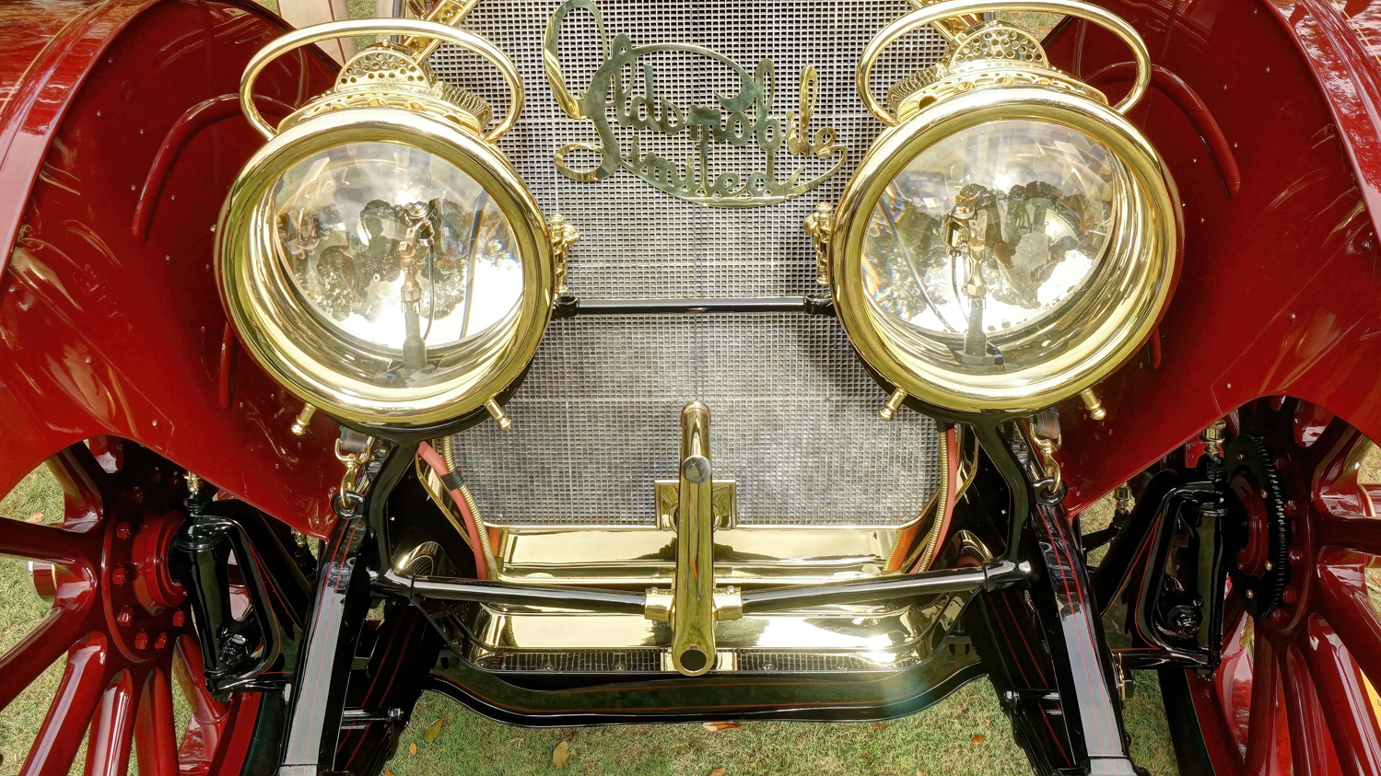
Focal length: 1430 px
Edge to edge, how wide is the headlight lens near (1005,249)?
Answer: around 0.3 m
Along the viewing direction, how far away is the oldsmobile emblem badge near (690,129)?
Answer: around 1.5 m
